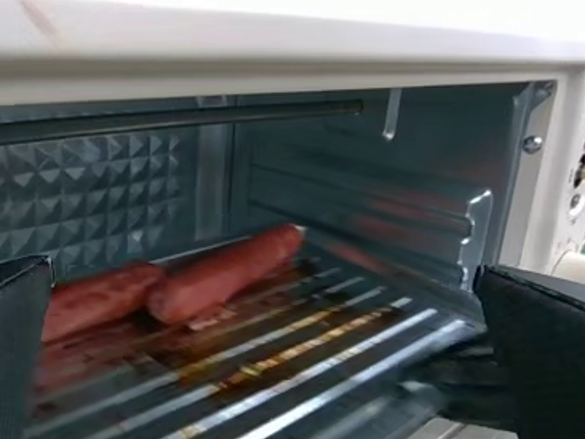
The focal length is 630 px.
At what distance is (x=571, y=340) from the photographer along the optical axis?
81 millimetres

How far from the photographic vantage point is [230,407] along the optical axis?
0.801ft

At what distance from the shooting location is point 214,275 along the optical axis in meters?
0.353

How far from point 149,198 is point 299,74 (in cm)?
26.7

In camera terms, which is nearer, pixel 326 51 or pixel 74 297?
pixel 326 51

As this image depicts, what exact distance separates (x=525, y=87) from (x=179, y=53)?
0.769 ft

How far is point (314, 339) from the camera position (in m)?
0.299

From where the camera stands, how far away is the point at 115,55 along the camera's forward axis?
0.341 feet

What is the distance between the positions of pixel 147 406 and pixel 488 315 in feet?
0.561

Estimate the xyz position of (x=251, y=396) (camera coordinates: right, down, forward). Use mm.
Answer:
(-17, 72, 252)

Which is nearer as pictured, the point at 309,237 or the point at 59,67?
the point at 59,67

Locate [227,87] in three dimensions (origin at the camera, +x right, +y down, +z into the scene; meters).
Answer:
(-0.015, -0.029, 0.139)

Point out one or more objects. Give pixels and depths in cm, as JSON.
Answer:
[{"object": "sausage tray", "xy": [235, 406], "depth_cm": 24.4}]

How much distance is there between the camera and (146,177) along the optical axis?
39.4 centimetres

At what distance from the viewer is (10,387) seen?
8.2 cm

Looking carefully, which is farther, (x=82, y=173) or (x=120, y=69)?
(x=82, y=173)

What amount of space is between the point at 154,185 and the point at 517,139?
0.214 metres

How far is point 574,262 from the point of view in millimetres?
353
